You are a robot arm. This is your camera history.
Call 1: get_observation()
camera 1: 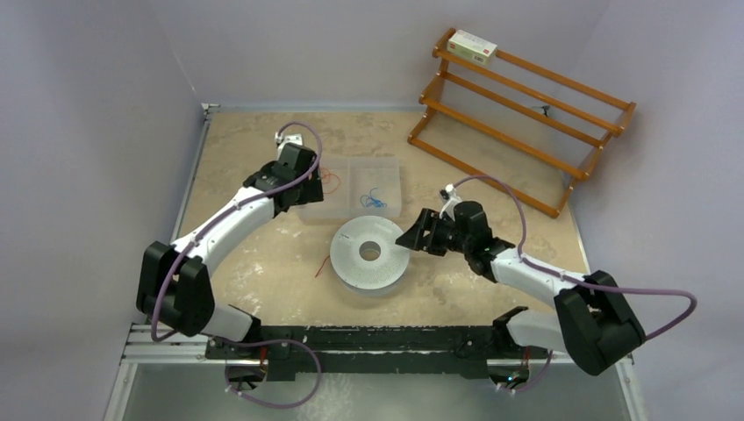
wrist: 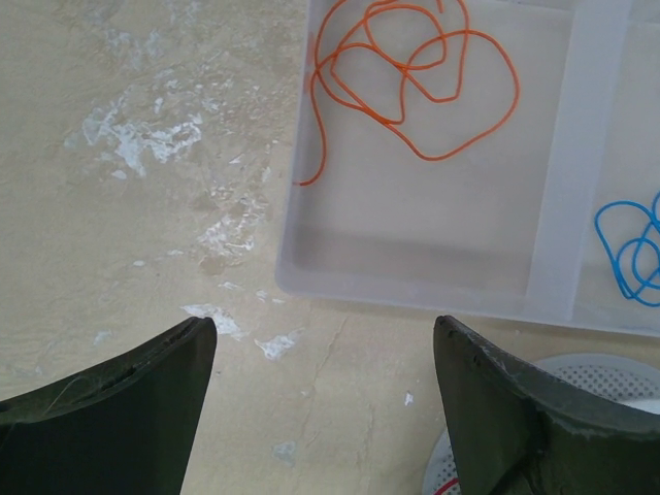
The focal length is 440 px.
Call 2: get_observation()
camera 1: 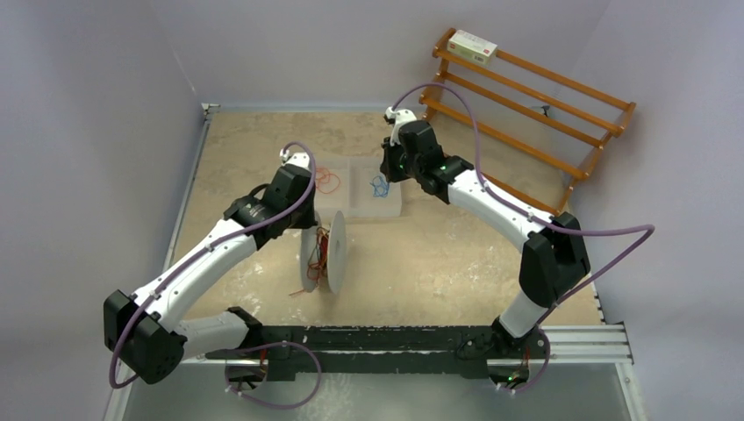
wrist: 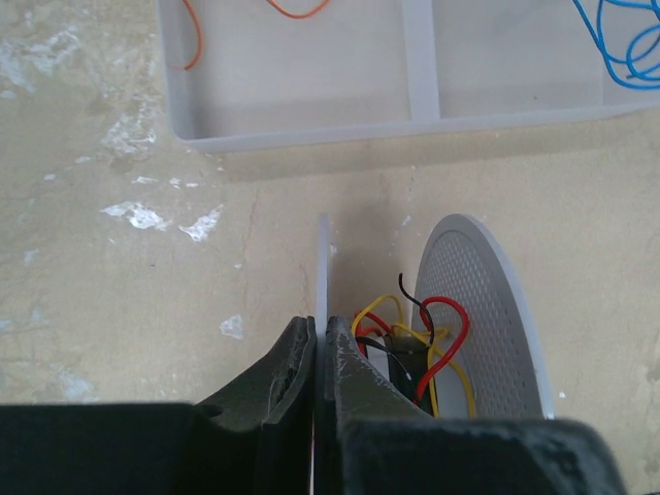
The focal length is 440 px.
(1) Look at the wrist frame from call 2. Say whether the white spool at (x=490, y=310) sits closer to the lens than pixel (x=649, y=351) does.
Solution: yes
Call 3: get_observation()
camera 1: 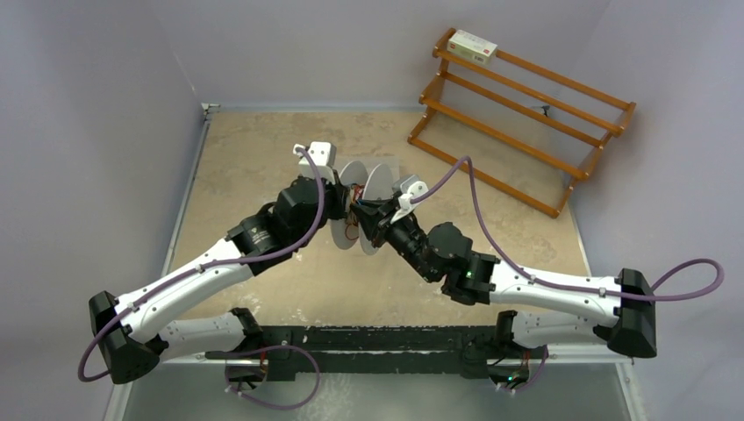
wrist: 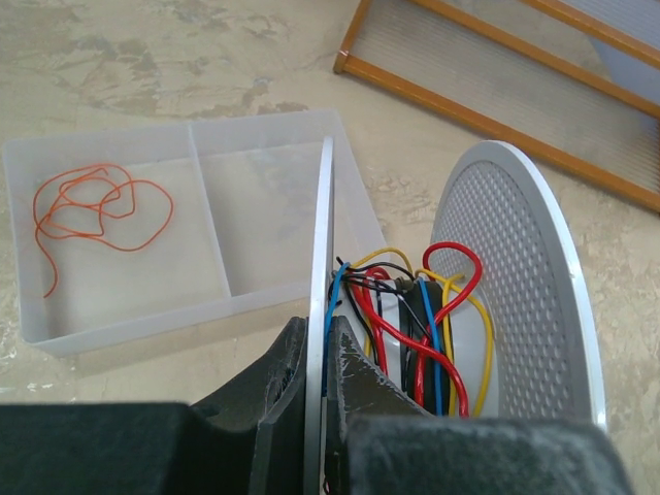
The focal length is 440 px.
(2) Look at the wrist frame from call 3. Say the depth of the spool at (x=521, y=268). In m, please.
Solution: Its depth is about 0.135m.
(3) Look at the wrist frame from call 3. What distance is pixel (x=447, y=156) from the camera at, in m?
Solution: 0.534m.
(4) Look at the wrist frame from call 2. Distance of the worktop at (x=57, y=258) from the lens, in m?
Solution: 0.286m or so.
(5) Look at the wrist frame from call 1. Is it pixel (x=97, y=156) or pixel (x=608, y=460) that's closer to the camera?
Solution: That's pixel (x=608, y=460).
